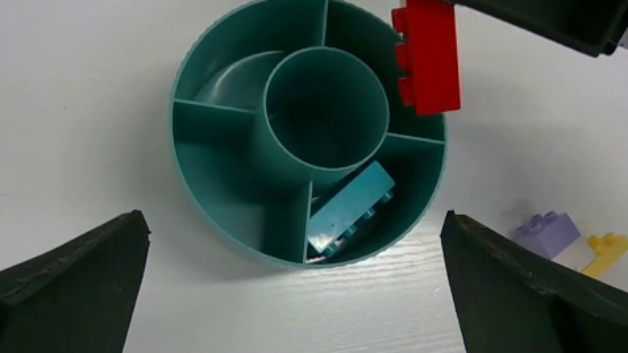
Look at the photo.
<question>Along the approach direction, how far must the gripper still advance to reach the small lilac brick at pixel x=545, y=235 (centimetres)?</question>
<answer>10.9 centimetres</answer>
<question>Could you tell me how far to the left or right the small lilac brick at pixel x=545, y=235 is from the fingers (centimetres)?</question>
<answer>right 16.8 centimetres</answer>
